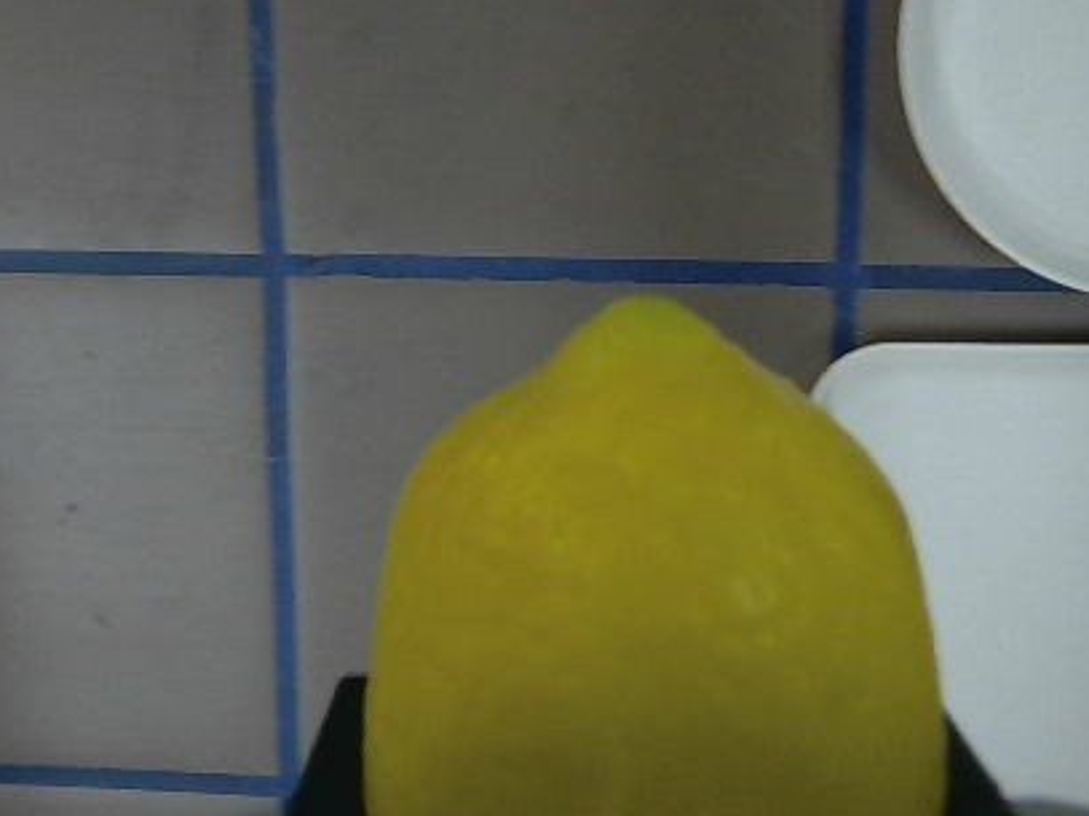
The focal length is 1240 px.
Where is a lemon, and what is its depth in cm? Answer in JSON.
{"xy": [654, 707], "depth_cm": 11.3}
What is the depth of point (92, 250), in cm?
52.4
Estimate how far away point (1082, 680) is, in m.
0.527
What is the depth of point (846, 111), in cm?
49.5
